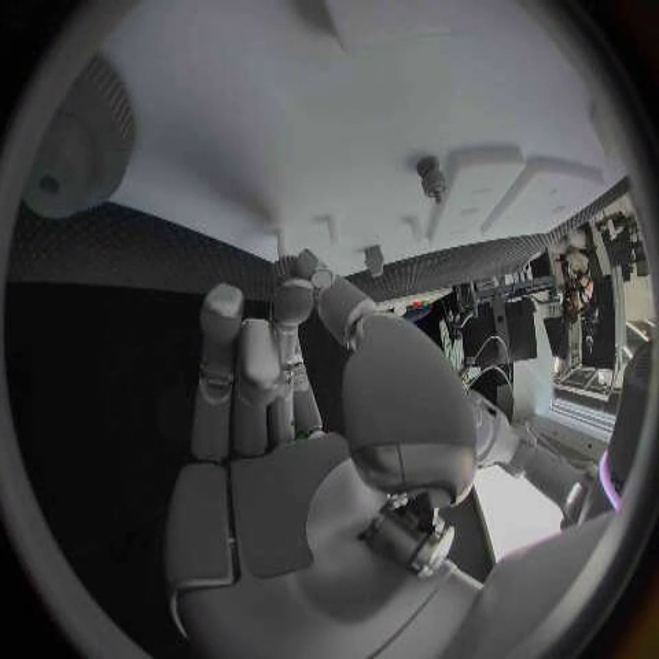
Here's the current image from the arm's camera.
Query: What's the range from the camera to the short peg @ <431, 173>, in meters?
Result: 0.077 m
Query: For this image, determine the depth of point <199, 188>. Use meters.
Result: 0.071 m
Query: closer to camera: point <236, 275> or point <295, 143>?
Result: point <295, 143>
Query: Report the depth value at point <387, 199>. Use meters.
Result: 0.112 m
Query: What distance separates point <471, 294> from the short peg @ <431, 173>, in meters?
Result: 1.229 m
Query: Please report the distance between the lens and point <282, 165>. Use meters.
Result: 0.075 m
